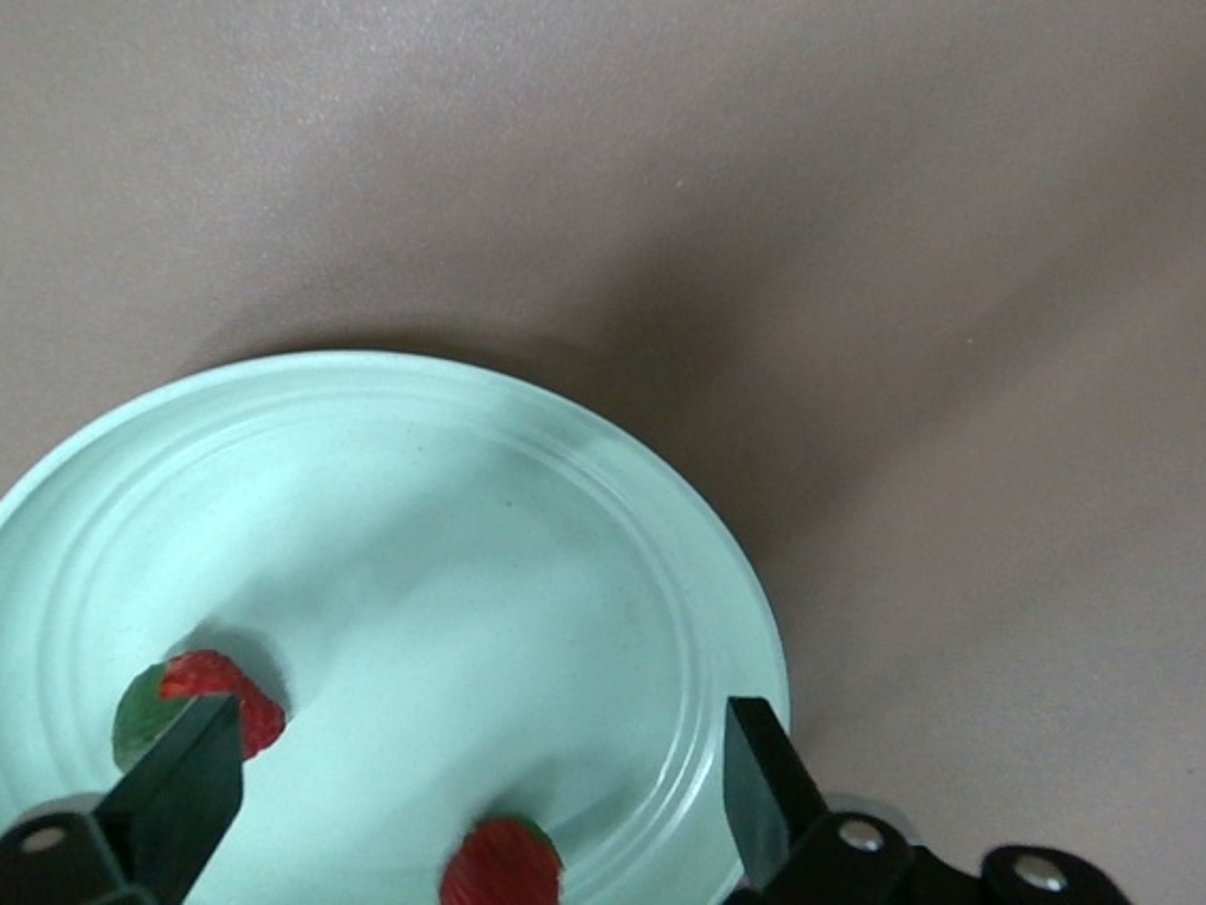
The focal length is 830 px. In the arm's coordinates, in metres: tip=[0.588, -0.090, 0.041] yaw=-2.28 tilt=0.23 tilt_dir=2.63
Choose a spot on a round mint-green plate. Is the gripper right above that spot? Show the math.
Round mint-green plate: at (499, 612)
Where the gripper would land: (487, 601)
Gap right in the picture ≈ 0.003 m
Gap up in the picture ≈ -0.003 m
Picture right, in the arm's axes = (cos(yaw), sin(yaw)) = (cos(-2.28), sin(-2.28)) = (-0.651, -0.759)
Picture up, in the arm's axes = (-sin(yaw), cos(yaw)) = (0.759, -0.651)
Move = gap right * picture right + gap up * picture up = 0.003 * (-0.651, -0.759) + (-0.003) * (0.759, -0.651) = (-0.004, 0.000) m
New position = tip + move = (0.588, -0.090) + (-0.004, 0.000) = (0.584, -0.090) m
Length of the move = sqrt((-0.004)^2 + 0.000^2) = 0.004 m
Lined up (within 0.02 m)? 0.004 < 0.02, so yes
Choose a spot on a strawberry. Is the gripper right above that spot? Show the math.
Strawberry: at (503, 863)
Where the gripper would land: (487, 601)
Gap right in the picture ≈ 0.001 m
Gap up in the picture ≈ -0.070 m
Picture right, in the arm's axes = (cos(yaw), sin(yaw)) = (cos(-2.28), sin(-2.28)) = (-0.651, -0.759)
Picture up, in the arm's axes = (-sin(yaw), cos(yaw)) = (0.759, -0.651)
Move = gap right * picture right + gap up * picture up = 0.001 * (-0.651, -0.759) + (-0.070) * (0.759, -0.651) = (-0.054, 0.045) m
New position = tip + move = (0.588, -0.090) + (-0.054, 0.045) = (0.534, -0.045) m
Length of the move = sqrt((-0.054)^2 + 0.045^2) = 0.070 m
Lined up (within 0.02 m)? 0.070 >= 0.02, so no
